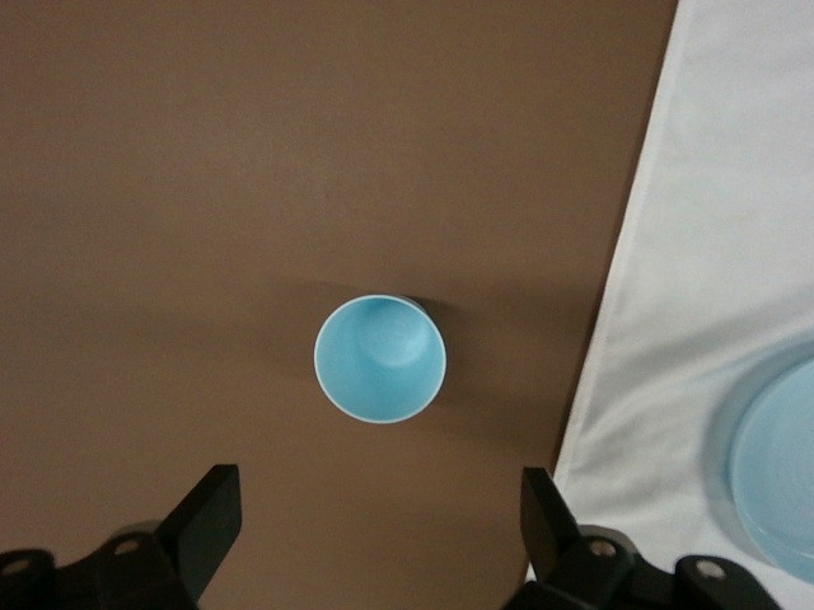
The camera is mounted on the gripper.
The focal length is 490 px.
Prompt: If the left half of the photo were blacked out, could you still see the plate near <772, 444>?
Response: Yes.

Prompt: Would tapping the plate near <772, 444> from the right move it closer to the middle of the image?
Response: Yes.

